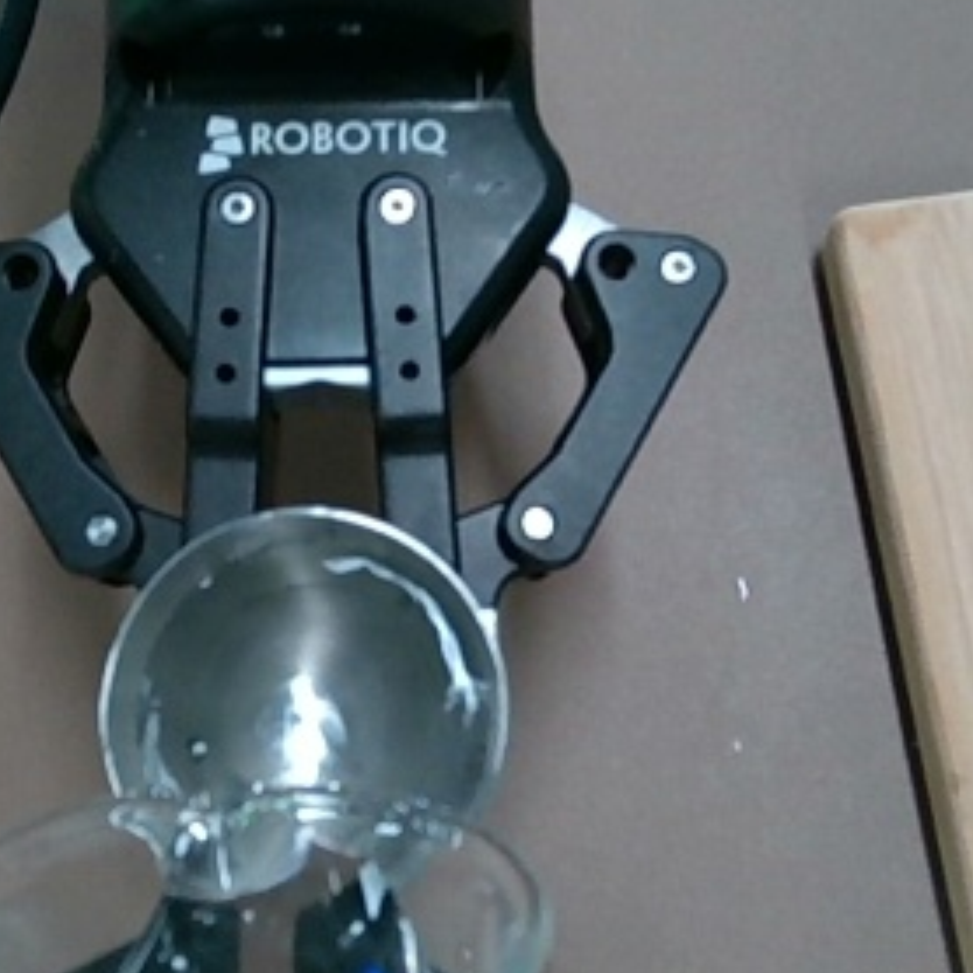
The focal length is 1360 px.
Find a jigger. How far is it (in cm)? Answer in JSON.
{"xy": [306, 698], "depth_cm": 18.1}
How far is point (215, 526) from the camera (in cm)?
18.5
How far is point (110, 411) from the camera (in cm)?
33.3
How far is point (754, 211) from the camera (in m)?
0.327
